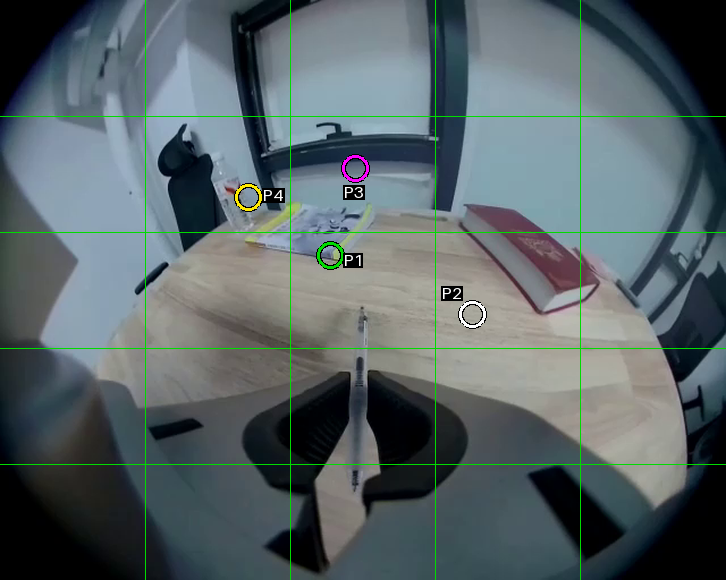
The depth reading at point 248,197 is 760 millimetres.
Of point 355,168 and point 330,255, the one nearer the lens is point 330,255.
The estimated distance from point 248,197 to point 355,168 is 581 millimetres.
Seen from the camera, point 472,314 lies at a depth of 193 millimetres.
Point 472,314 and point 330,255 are 231 millimetres apart.
